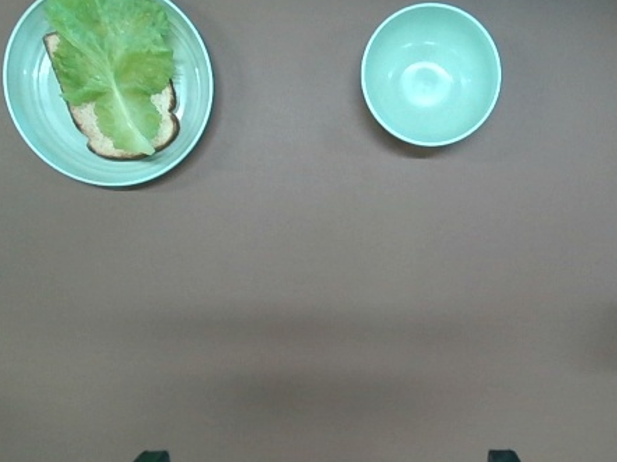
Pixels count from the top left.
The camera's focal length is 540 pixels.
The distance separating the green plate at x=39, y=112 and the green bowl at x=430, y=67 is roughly 394 mm.
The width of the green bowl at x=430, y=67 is 135 mm.
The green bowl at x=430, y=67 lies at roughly 554 mm from the camera.
